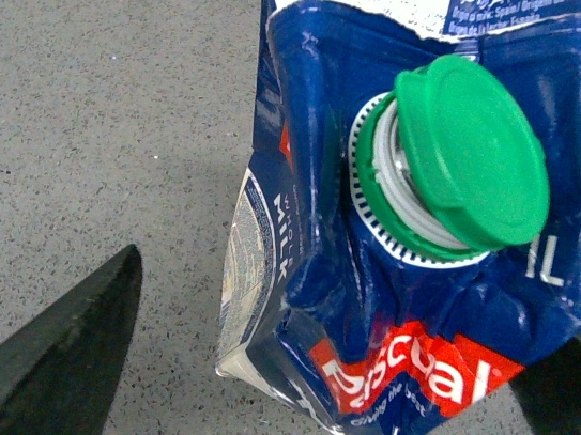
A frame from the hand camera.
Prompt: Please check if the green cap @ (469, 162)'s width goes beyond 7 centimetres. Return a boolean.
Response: False

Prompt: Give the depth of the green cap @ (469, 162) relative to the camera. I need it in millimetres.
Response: 59 millimetres.

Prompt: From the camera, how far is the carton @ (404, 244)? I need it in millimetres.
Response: 66 millimetres.

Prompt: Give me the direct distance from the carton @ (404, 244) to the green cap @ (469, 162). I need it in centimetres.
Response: 1.6 centimetres.

